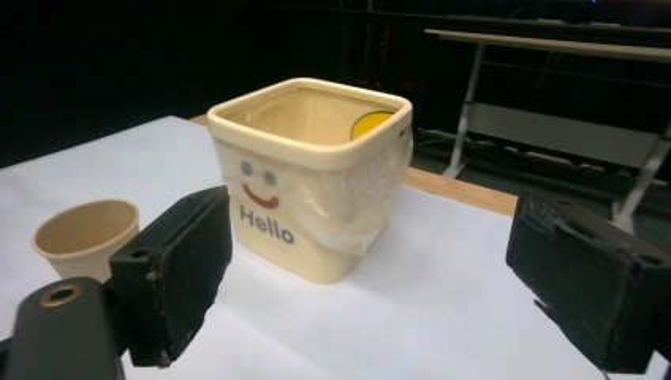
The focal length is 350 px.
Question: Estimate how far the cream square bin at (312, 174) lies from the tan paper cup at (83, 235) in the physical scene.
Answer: Approximately 210 mm

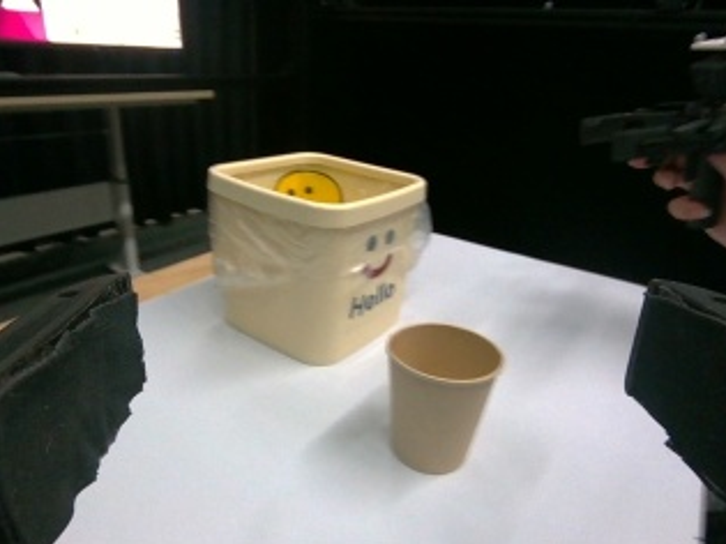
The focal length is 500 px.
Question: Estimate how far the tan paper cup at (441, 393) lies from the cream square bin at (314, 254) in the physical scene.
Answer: Approximately 154 mm

